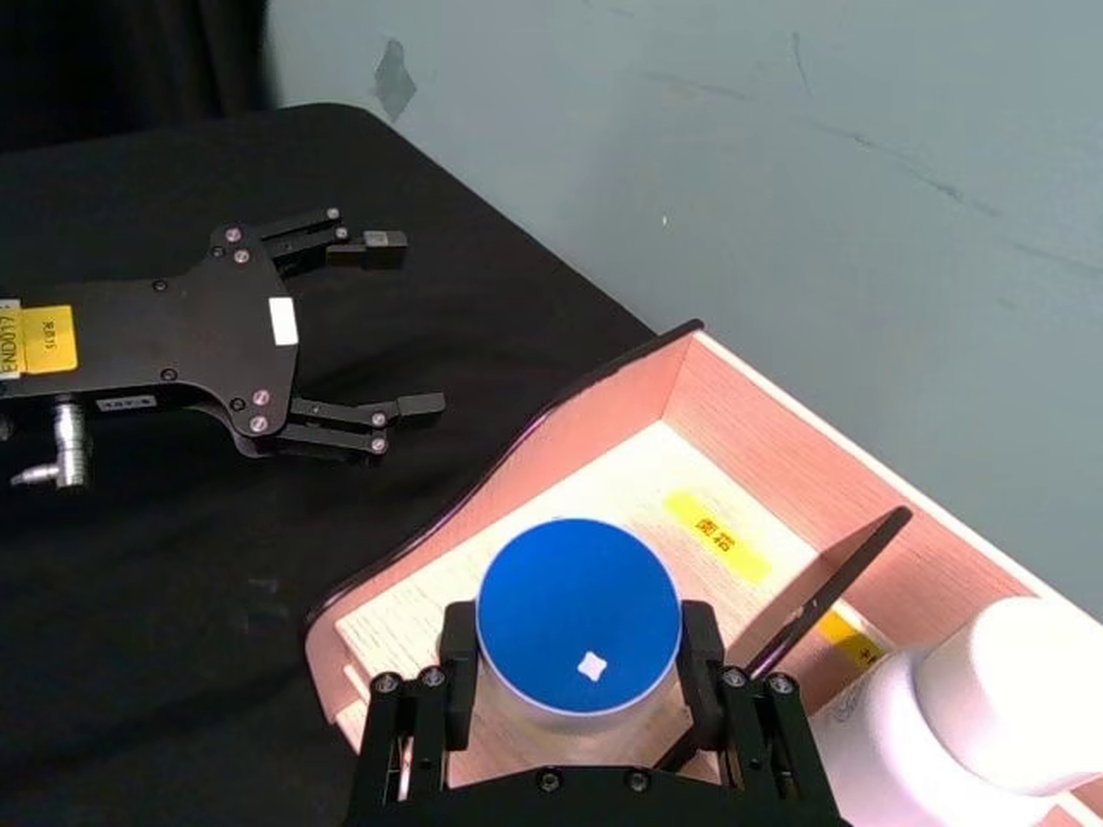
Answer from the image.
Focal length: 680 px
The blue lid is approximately 5 cm in width.
